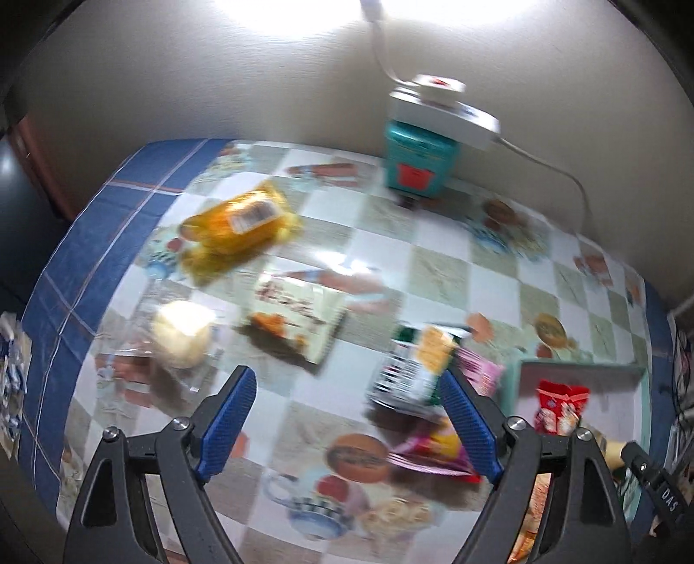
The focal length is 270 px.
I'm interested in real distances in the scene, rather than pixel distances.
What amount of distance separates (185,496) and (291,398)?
163mm

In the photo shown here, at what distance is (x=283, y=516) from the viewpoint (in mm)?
153

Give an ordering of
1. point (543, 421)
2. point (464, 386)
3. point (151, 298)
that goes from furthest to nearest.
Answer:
point (151, 298), point (543, 421), point (464, 386)

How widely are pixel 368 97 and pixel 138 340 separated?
0.392 m

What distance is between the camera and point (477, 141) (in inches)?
8.68

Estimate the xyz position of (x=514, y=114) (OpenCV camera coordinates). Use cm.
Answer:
(20.7, -22.6, 21.9)

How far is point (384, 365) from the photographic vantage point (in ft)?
0.650

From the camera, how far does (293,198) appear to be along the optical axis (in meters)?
0.302

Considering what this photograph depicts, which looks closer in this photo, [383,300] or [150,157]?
[383,300]

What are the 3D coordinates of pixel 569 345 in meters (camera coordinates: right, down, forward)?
(0.261, 0.056, 0.225)

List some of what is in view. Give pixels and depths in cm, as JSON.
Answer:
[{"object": "cream packet", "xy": [299, 319], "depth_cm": 21.3}, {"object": "green-and-white packet", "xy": [412, 365], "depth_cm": 18.1}, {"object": "pink packet", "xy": [477, 373], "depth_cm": 18.0}, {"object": "checkered table", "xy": [438, 269], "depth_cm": 26.2}, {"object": "yellow packet", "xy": [241, 221], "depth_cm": 23.5}]

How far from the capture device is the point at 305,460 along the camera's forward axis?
178mm

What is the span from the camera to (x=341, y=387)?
207 mm

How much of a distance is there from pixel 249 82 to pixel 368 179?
0.240 meters

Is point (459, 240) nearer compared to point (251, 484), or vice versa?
point (251, 484)

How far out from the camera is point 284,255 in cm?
26.2

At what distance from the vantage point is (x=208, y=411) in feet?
0.250

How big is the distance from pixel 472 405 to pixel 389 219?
244 millimetres
